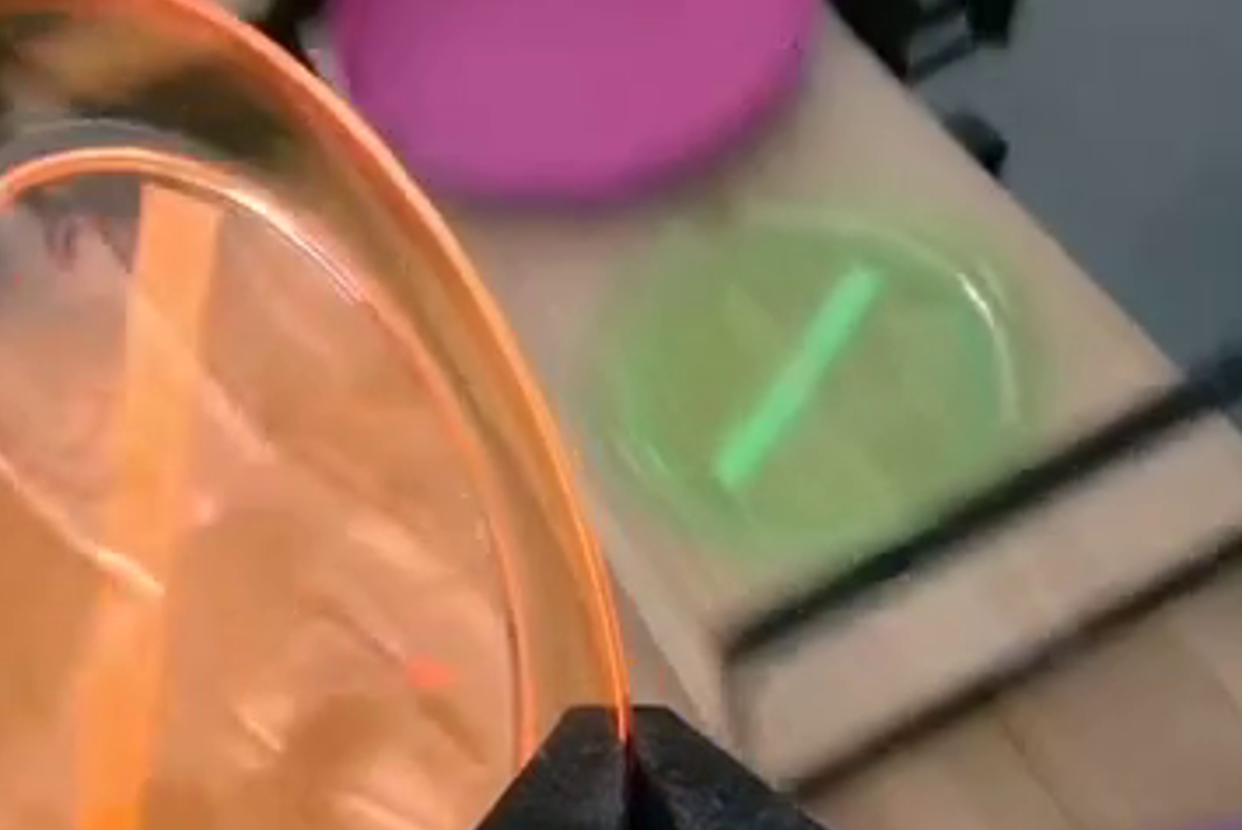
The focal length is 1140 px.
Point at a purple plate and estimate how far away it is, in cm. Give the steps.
Location: (561, 61)
Endpoints: (344, 70), (799, 70)
Span in the image = 799 − 344 = 455 px
Real span ≈ 18.1 cm
Distance = focal length × real span / span in the image = 1140 × 18.1 / 455 = 45.3 cm
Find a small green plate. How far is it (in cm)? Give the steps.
Location: (816, 390)
Endpoints: (596, 386), (1033, 386)
Span in the image = 1033 − 596 = 437 px
Real span ≈ 14.9 cm
Distance = focal length × real span / span in the image = 1140 × 14.9 / 437 = 38.9 cm
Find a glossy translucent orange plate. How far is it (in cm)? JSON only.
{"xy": [134, 422], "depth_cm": 14.6}
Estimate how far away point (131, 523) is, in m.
0.15
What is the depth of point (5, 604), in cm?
16.0
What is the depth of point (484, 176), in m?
0.43
